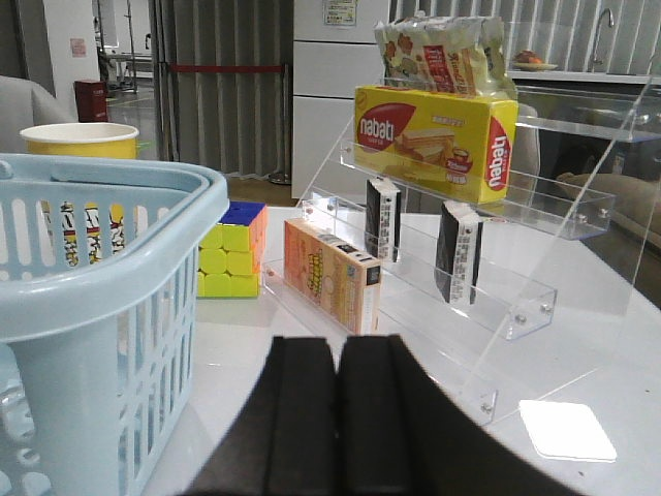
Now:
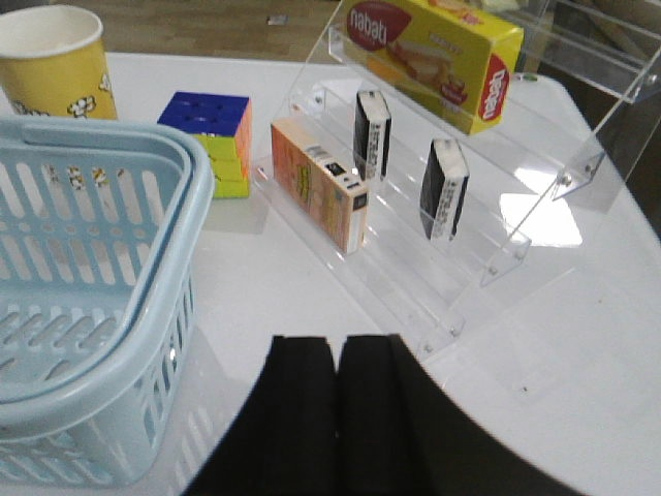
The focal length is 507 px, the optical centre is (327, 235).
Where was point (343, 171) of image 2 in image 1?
[355, 250]
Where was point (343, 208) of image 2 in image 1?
[356, 283]
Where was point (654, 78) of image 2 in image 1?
[645, 117]
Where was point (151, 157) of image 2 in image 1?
[171, 191]
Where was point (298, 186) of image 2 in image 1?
[309, 278]
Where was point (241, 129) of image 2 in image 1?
[255, 223]
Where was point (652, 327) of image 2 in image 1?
out of view
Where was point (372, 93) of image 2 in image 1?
[382, 179]
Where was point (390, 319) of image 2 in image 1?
hidden
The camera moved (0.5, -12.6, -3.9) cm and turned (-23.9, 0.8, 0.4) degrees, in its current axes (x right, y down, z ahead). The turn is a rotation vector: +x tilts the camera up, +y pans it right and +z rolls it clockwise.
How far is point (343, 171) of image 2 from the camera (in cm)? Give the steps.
Match in image 1: (355, 250)
Lens distortion: small
Without the rotation = (355, 250) rotated by (23.9, -0.8, -0.4) degrees = (349, 28)
Disparity in y = 28 − 171 = -143 px
Pixels from centre = 28 − 235 = -207 px
Depth = (focal length × move down − pixels from centre × move ahead) ÷ disparity = (507 × (-12.6) − (-207) × (-3.9)) ÷ (-143) = (-6388.2 − 807.3) ÷ (-143) = -7195.5 ÷ (-143) = 50.3 cm
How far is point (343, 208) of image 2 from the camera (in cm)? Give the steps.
Match in image 1: (356, 283)
Lens distortion: small
Without the rotation = (356, 283) rotated by (23.9, -0.8, -0.4) degrees = (350, 65)
Disparity in y = 65 − 208 = -143 px
Pixels from centre = 65 − 235 = -170 px
Depth = (focal length × move down − pixels from centre × move ahead) ÷ disparity = (507 × (-12.6) − (-170) × (-3.9)) ÷ (-143) = (-6388.2 − 663) ÷ (-143) = -7051.2 ÷ (-143) = 49.3 cm
